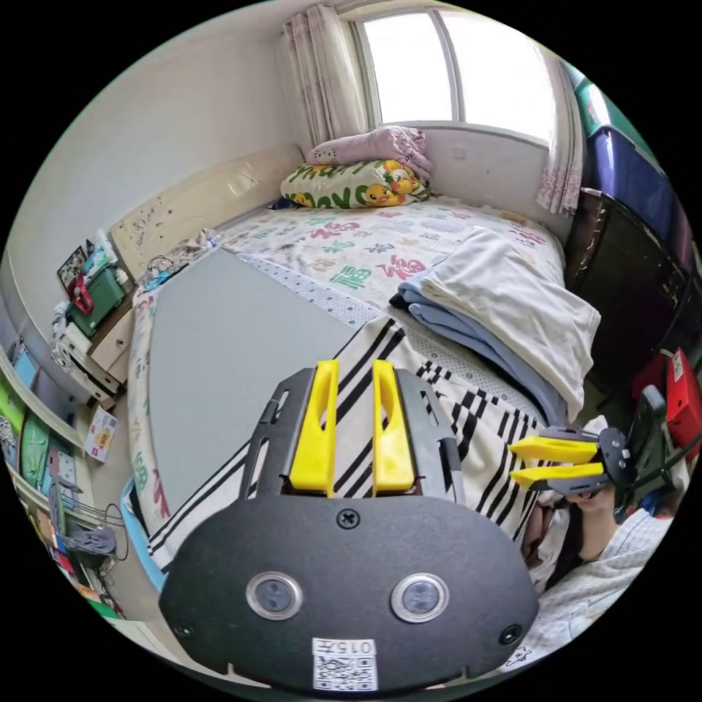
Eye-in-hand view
<question>Distance of pixel 214,372 from the lens? I need it in metres. Answer in a sentence.</question>
<answer>Its depth is about 0.409 m.</answer>
<question>what's the gap in depth from pixel 453,301 to pixel 296,248
I need it in metres. Tell me briefly.</question>
<answer>0.435 m farther.</answer>
<question>I need to know: is pixel 498,269 over 0.7 m from the camera? Return a boolean.</question>
<answer>false</answer>
<question>How far back from the lens is pixel 221,345? I need it in metres. Tell me briefly.</question>
<answer>Roughly 0.467 m.</answer>
<question>Checking: how far is pixel 448,336 from pixel 221,345? I need it in metres. Tell me briefly.</question>
<answer>Looks like 0.542 m.</answer>
<question>How far away from the viewer does pixel 202,413 sit? I need it in metres. Tell me briefly.</question>
<answer>Maybe 0.348 m.</answer>
